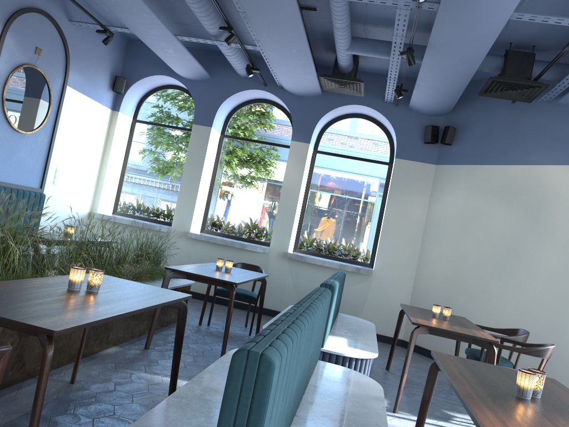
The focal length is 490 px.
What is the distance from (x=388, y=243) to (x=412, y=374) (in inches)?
86.0

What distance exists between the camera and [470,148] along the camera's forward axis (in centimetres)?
677

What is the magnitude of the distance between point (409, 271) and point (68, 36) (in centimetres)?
576

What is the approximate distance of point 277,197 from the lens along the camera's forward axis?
8.05 metres

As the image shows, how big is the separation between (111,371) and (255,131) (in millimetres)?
5230

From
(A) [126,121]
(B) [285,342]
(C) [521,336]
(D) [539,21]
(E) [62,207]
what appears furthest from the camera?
(A) [126,121]

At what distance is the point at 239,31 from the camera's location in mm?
6878

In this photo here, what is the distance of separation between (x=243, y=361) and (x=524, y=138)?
19.5 feet

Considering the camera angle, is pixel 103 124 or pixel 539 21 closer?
pixel 539 21

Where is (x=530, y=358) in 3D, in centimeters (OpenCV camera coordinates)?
(281, 166, 561)

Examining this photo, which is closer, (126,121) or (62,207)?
(62,207)

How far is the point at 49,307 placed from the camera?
2.14 meters

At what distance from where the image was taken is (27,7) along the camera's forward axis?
231 inches

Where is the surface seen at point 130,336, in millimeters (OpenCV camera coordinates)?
(-1442, 1145, 4607)

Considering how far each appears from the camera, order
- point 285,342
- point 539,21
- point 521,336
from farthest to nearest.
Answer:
point 521,336 → point 539,21 → point 285,342

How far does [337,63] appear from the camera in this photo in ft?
22.2

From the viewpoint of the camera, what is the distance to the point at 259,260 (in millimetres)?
7519

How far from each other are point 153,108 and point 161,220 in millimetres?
1955

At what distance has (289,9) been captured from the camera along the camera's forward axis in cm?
481

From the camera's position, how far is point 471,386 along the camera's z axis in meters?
2.25

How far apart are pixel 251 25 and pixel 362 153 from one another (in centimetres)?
306

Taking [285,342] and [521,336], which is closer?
[285,342]

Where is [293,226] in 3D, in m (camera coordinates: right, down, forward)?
(0.14, 0.20, 7.52)
